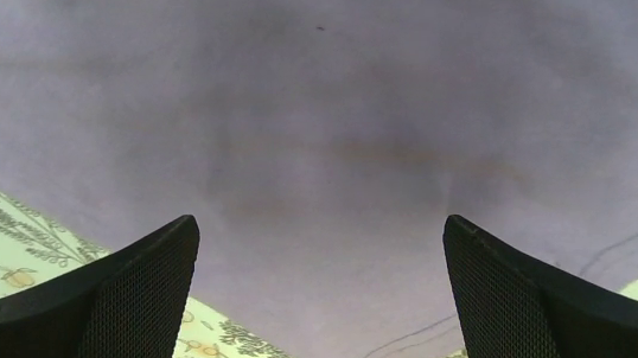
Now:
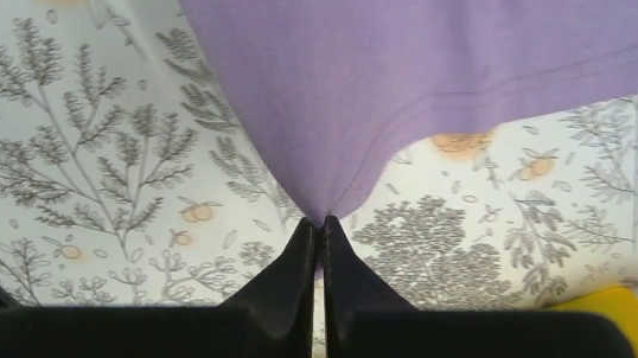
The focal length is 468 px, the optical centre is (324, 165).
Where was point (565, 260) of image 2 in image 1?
hidden
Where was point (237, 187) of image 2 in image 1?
[40, 254]
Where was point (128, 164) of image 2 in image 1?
out of view
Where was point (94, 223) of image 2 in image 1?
out of view
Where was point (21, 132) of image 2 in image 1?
out of view
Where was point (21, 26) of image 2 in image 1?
out of view
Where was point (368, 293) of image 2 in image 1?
on the gripper
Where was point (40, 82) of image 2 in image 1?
out of view
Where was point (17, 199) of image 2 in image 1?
out of view
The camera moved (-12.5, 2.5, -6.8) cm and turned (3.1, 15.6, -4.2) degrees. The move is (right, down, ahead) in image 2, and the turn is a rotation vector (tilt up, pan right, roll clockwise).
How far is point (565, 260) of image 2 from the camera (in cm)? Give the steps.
In image 1: hidden, so can't triangulate
Depth by eye ≈ 27.1 cm
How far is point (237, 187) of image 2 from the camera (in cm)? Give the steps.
In image 1: (40, 254)
Lens distortion: small
Corrected for the turn = (40, 254) rotated by (-3.1, -15.6, 4.2) degrees = (-190, 275)
Parallax in x = -190 - 237 = -427 px
Pixels from centre = -190 - 324 = -514 px
Depth = (focal length · move right - pixels from centre · move ahead) / parallax = (468 · (-12.5) - (-514) · (-6.8)) / (-427) = (-5850 - 3495.2) / (-427) = -9345.2 / (-427) = 21.9 cm
